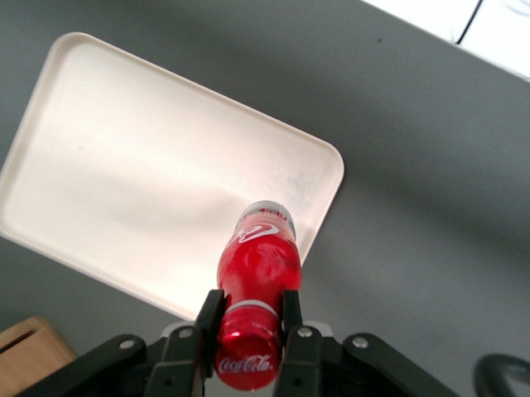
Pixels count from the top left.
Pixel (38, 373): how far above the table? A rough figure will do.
It's 5 cm up.
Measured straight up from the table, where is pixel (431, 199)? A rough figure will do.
Its height is 0 cm.
